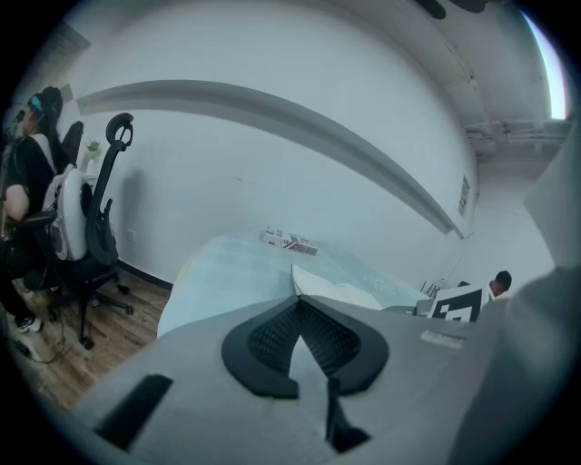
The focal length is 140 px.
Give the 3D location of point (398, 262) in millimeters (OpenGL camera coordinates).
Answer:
(1121, -344, -1236)

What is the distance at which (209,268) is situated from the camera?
287 mm

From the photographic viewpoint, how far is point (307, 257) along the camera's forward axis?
580 mm

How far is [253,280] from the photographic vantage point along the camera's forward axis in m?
0.313

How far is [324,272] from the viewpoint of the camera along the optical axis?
479mm

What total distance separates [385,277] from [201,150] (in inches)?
51.12

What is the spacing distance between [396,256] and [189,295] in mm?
1610

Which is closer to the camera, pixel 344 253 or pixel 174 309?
pixel 174 309

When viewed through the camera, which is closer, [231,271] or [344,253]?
[231,271]

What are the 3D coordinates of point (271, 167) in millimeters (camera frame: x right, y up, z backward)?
(-133, 396, -804)

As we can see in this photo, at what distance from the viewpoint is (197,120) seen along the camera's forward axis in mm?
630

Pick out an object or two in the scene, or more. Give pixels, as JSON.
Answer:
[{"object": "notebook", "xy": [331, 291]}]

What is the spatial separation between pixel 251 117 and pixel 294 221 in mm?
737

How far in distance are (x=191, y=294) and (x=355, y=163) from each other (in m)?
1.127

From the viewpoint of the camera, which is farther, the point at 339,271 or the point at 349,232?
the point at 349,232

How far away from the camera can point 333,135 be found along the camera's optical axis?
809 millimetres

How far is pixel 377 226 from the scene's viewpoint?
3.482ft

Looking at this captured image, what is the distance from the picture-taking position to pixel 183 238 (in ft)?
2.606
